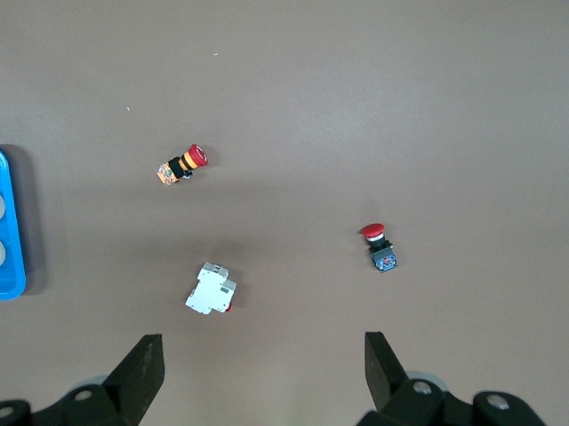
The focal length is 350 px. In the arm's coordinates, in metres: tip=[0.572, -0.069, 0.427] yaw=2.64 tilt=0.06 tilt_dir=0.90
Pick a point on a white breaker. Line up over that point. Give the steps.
White breaker: pixel (214, 292)
Going straight down, the gripper lands at: (280, 205)
Offset right in the picture ~ -0.112 m
Offset up in the picture ~ -0.141 m
Picture right, in the arm's axes = (cos(yaw), sin(yaw)) = (cos(2.64), sin(2.64)) = (-0.877, 0.481)
Picture up, in the arm's axes = (-sin(yaw), cos(yaw)) = (-0.481, -0.877)
Move = offset right * picture right + offset up * picture up = -0.112 * (-0.877, 0.481) + (-0.141) * (-0.481, -0.877) = (0.166, 0.070) m
Target = tip + move = (0.572, -0.069) + (0.166, 0.070) = (0.738, 0.001) m
Length of the move = sqrt(0.166**2 + 0.070**2) = 0.180 m
Already lined up (within 0.02 m)? 0.180 >= 0.02, so no
